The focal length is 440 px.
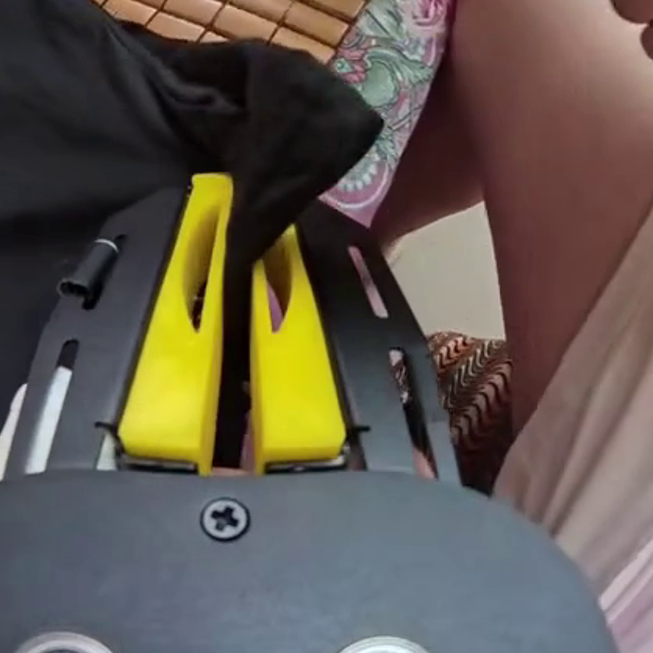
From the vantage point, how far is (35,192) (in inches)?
7.95

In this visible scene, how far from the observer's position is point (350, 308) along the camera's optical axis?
89 mm

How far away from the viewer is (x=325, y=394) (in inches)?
3.02

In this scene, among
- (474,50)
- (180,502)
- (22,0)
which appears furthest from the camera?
(474,50)

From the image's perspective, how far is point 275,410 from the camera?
0.240 ft

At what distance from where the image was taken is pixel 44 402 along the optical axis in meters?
0.064

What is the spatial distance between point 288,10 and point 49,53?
0.533ft

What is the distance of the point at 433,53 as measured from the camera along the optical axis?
0.282 metres

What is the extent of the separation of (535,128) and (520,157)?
0.78 inches

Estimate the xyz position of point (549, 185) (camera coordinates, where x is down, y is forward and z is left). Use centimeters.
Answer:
(-7.1, 23.0, -13.1)

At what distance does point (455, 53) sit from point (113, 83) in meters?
0.252

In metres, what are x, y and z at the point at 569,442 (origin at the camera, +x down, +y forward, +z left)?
(0.063, 0.202, -0.117)

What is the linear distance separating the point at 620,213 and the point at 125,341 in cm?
22.1

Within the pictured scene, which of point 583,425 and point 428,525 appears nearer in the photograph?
point 428,525

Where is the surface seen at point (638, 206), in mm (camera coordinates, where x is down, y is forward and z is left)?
(-43, 181, -152)

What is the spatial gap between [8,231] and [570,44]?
349 millimetres

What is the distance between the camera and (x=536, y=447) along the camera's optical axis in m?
0.225

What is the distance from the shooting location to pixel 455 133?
0.341 m

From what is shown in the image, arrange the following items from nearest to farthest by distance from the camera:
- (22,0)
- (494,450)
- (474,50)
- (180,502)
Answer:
1. (180,502)
2. (22,0)
3. (474,50)
4. (494,450)

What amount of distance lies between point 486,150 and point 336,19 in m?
0.139

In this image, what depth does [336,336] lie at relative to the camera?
0.273 feet

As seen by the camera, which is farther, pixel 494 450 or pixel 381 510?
pixel 494 450

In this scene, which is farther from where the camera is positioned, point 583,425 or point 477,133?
point 477,133
